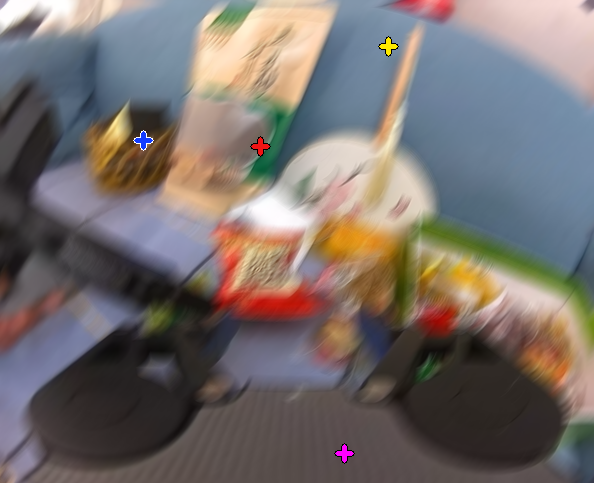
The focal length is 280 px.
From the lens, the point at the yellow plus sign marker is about 26.6 centimetres away.
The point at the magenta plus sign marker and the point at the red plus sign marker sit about 30.8 centimetres from each other.
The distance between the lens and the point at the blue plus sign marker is 30.1 centimetres.
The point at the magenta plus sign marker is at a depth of 3.8 centimetres.
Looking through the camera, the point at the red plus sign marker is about 30.3 centimetres away.
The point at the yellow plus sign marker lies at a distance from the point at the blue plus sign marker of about 33.6 centimetres.
